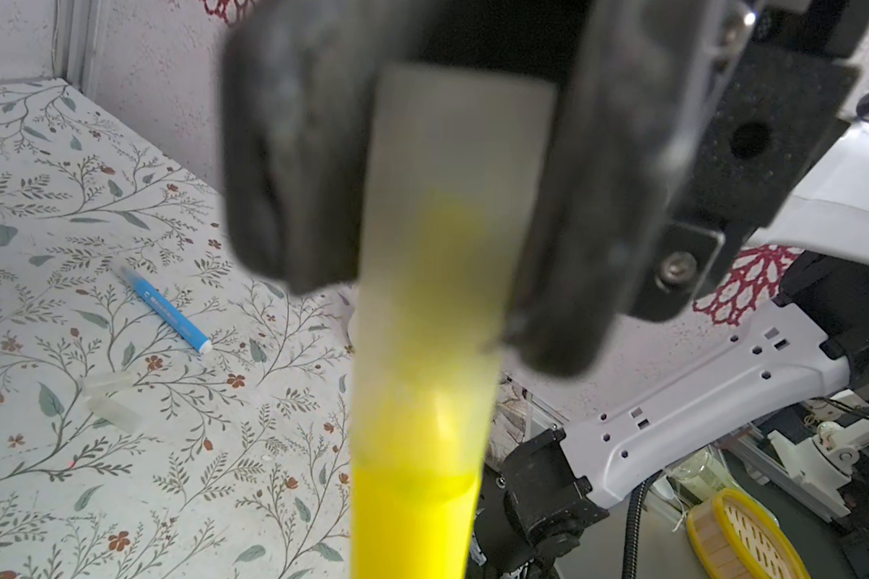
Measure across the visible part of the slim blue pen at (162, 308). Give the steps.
Actual size ≈ 13.1 cm
Edges: (116, 264), (207, 350)
Apparent size = √((207 - 116)² + (350 - 264)²) = 125 px
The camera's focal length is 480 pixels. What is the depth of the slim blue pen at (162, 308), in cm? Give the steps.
Depth = focal length · actual size / apparent size = 480 · 13.1 / 125 = 50.3 cm
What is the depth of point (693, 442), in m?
0.374
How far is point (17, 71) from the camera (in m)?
0.623
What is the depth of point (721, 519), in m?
0.706
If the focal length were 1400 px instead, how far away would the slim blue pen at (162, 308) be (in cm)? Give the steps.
Depth = focal length · actual size / apparent size = 1400 · 13.1 / 125 = 146.7 cm
